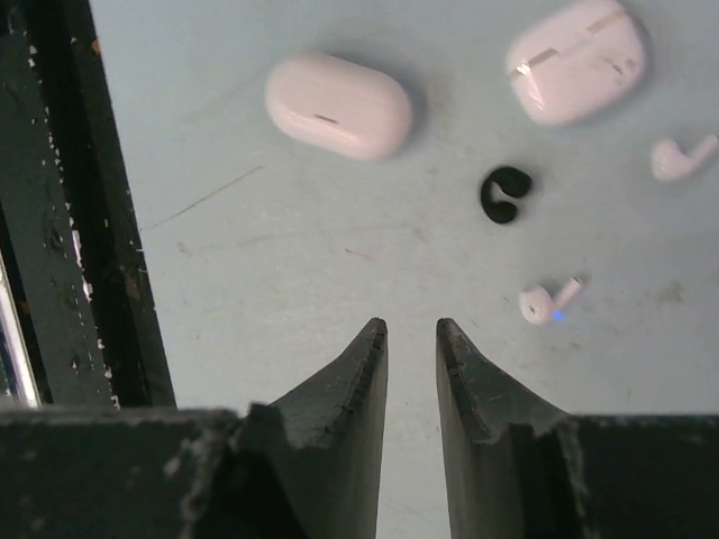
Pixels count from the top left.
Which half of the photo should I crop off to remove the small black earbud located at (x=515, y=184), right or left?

Right

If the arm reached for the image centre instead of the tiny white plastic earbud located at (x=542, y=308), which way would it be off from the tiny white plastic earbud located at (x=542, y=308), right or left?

Left

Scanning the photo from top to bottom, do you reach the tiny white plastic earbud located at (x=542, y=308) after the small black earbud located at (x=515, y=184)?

Yes

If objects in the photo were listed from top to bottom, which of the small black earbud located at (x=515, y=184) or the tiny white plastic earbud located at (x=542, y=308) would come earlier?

The small black earbud

